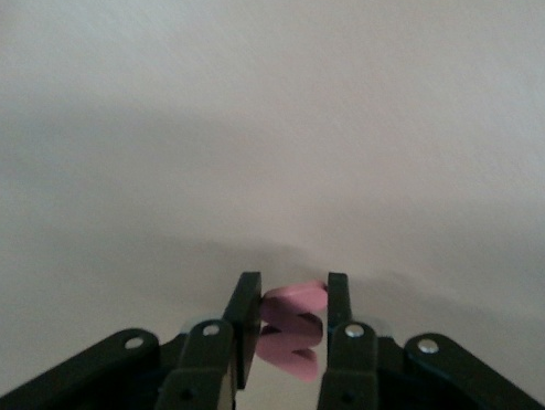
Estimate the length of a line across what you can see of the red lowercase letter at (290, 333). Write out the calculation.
Actual size ≈ 3.4 cm
Opposite edges: (286, 372), (296, 284)
Size in the image = √((296 − 286)² + (372 − 284)²) = 89 px
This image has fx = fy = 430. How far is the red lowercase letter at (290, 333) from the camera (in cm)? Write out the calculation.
Distance = focal length × actual size ÷ size in the image = 430 × 3.4 ÷ 89 = 16.4 cm
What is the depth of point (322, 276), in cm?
19.9
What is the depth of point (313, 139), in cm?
19.4
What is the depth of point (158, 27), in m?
0.20
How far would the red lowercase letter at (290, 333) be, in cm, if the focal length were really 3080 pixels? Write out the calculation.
Distance = focal length × actual size ÷ size in the image = 3080 × 3.4 ÷ 89 = 117.7 cm
